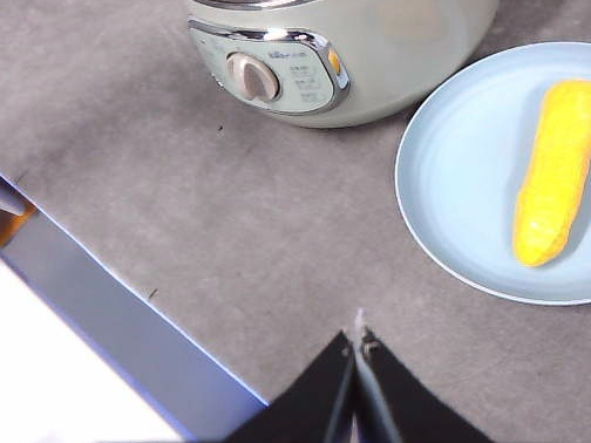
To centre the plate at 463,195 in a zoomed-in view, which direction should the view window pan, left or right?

Right

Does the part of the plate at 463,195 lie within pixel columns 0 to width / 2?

No

